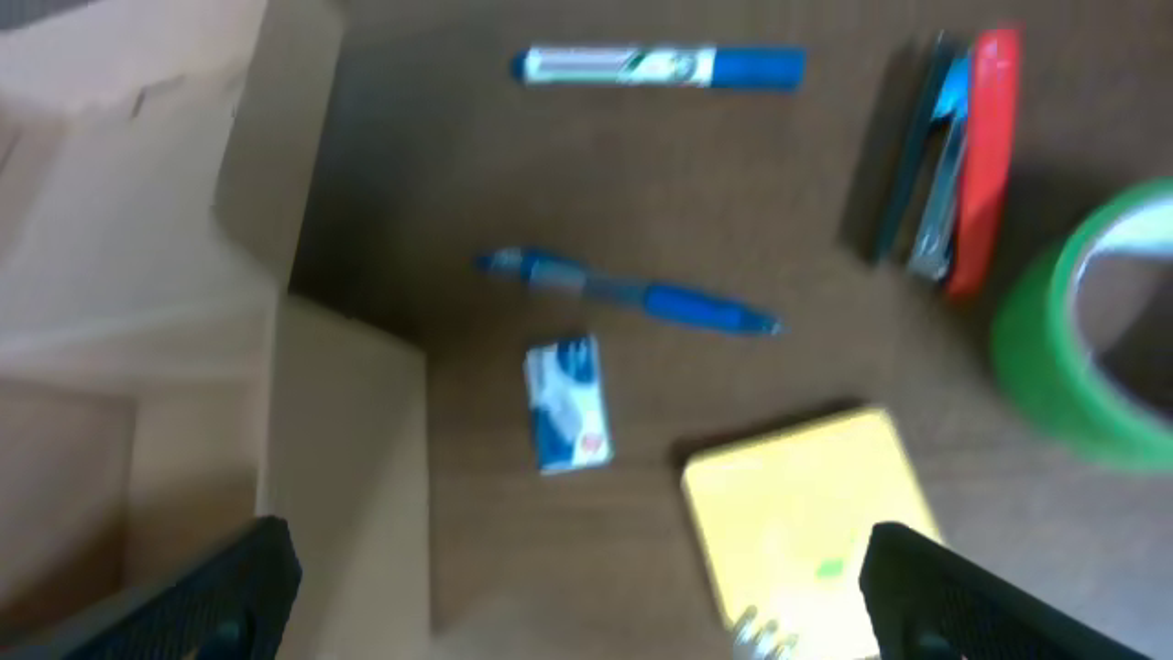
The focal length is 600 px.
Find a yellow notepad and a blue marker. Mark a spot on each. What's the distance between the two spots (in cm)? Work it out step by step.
Yellow notepad: at (792, 492), depth ≈ 22.6 cm
Blue marker: at (746, 66), depth ≈ 26.8 cm
Offset across the image ≈ 18.1 cm
Depth offset = 26.8 − 22.6 = 4.2 cm
Straight-line distance = √(offset across the image² + depth offset²) = √(18.1² + 4.2²) = 18.6 cm
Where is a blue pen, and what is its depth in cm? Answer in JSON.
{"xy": [682, 305], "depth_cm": 25.6}
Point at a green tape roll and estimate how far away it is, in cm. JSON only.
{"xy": [1065, 393], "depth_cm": 18.6}
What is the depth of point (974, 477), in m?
0.222
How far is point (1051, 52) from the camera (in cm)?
24.6
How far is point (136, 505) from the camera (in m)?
0.327
